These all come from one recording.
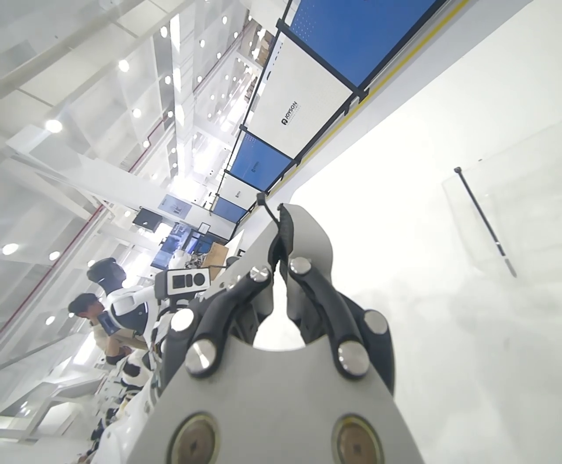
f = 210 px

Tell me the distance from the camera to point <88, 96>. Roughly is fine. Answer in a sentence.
Measured from the camera, point <88, 96> is 3.8 m away.
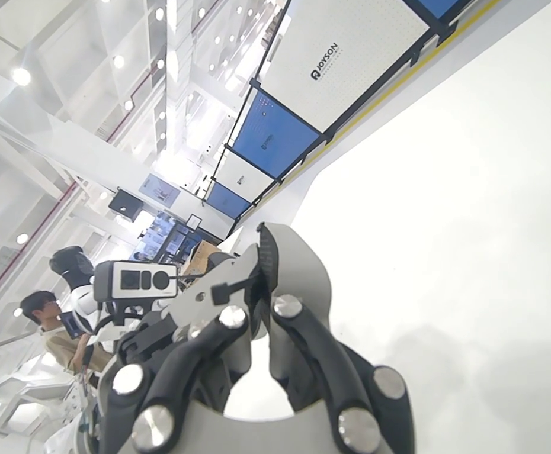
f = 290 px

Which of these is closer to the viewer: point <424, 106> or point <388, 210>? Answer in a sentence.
In the comparison between point <424, 106> and point <388, 210>, the closer to the camera is point <388, 210>.
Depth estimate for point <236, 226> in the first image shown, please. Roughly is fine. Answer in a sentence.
From the lens, point <236, 226> in the first image shown is about 5.1 m away.
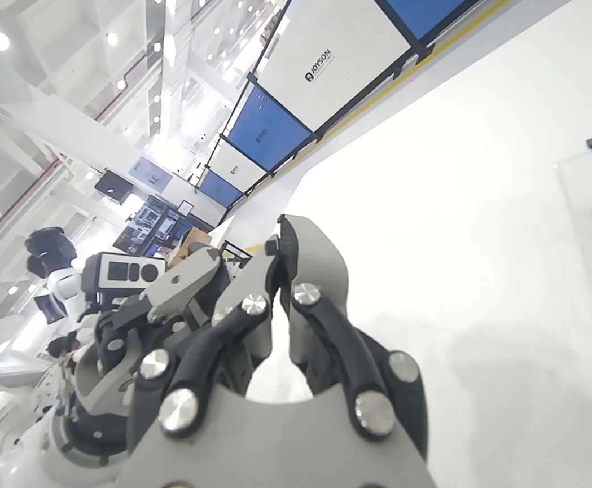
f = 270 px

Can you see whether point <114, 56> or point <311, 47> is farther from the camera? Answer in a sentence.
As for point <114, 56> and point <311, 47>, the farther away is point <114, 56>.
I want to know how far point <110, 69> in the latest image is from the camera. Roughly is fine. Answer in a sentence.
The camera is separated from point <110, 69> in the latest image by 4.5 m.
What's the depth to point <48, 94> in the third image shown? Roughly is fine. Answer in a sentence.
Seen from the camera, point <48, 94> in the third image shown lies at a depth of 3.9 m.
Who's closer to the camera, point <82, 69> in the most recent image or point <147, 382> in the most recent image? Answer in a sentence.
Depth-wise, of point <82, 69> in the most recent image and point <147, 382> in the most recent image, the nearer is point <147, 382> in the most recent image.
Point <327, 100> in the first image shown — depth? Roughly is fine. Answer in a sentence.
Measured from the camera, point <327, 100> in the first image shown is 2.3 m away.
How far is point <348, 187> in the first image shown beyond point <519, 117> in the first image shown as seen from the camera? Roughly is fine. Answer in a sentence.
The distance from the camera to point <348, 187> in the first image shown minus the distance to point <519, 117> in the first image shown comes out to 0.2 m.
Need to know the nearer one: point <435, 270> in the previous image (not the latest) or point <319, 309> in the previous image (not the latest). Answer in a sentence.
Comparing point <435, 270> in the previous image (not the latest) with point <319, 309> in the previous image (not the latest), the nearer to the camera is point <319, 309> in the previous image (not the latest).
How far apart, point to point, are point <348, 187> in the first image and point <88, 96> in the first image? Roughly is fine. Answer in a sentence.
Going straight from point <348, 187> in the first image to point <88, 96> in the first image covers 5.8 m.
